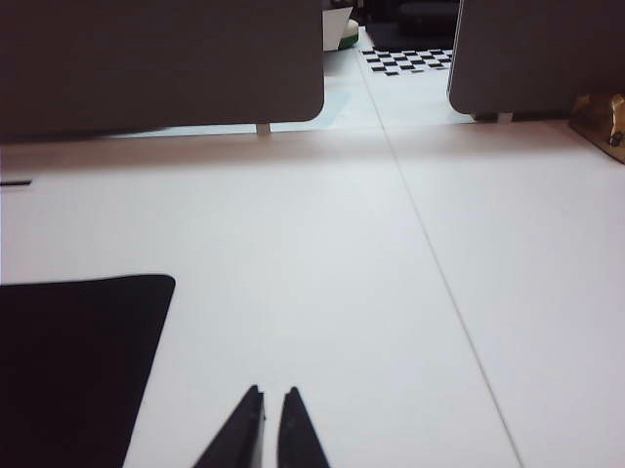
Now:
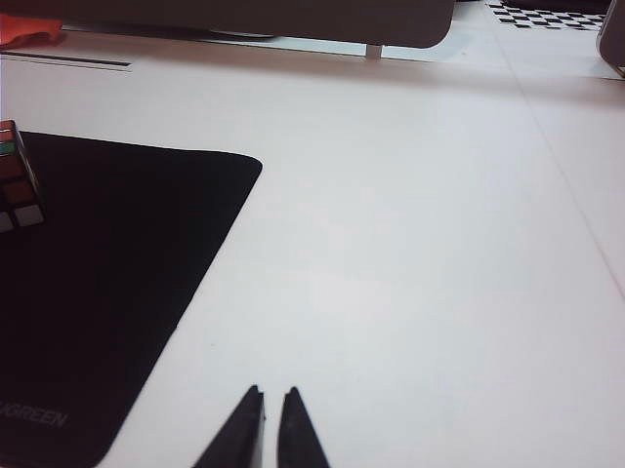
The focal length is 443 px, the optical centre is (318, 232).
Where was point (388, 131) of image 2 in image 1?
[284, 216]
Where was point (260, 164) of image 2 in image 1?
[172, 279]
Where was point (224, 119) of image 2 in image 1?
[135, 231]
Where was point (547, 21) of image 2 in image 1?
[412, 64]
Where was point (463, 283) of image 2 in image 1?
[354, 363]
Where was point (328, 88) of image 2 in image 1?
[227, 176]
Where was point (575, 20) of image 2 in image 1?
[436, 59]
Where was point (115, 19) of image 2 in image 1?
[9, 131]
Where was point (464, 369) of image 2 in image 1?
[359, 445]
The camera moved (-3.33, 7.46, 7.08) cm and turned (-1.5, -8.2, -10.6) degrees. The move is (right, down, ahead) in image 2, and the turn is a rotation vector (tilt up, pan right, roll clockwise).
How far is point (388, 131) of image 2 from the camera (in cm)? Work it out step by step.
Same point in image 1: (284, 216)
Lens distortion: small
Without the rotation = (284, 216) rotated by (1.5, 8.2, 10.6) degrees = (352, 204)
Shift in y = 204 - 131 = 73 px
Pixels from centre = 204 - 232 = -28 px
Depth = (focal length * move down - pixels from centre * move ahead) / shift = (443 * 7.46 - (-28) * 7.08) / 73 = (3304.78 - (-198.24)) / 73 = 3503.02 / 73 = 48.0 cm
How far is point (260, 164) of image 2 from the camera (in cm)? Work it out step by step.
Same point in image 1: (172, 279)
Lens distortion: small
Without the rotation = (172, 279) rotated by (1.5, 8.2, 10.6) degrees = (235, 245)
Shift in y = 245 - 164 = 81 px
Pixels from centre = 245 - 232 = 13 px
Depth = (focal length * move down - pixels from centre * move ahead) / shift = (443 * 7.46 - 13 * 7.08) / 81 = (3304.78 - 92.04) / 81 = 3212.74 / 81 = 39.7 cm
